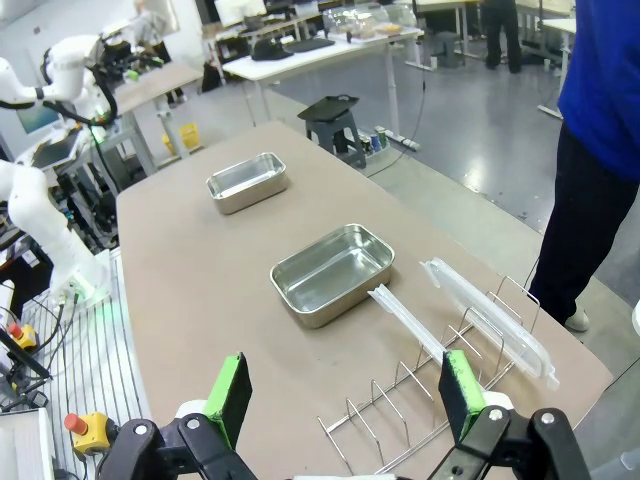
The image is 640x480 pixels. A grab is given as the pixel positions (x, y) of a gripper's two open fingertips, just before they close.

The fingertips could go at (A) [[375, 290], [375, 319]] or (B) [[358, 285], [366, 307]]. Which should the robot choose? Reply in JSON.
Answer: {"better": "B", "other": "finger_hits_object"}

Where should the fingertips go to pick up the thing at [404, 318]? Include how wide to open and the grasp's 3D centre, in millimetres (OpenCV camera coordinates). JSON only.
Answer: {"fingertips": [[369, 317], [406, 303]], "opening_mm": 62, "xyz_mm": [104, 93, 538]}

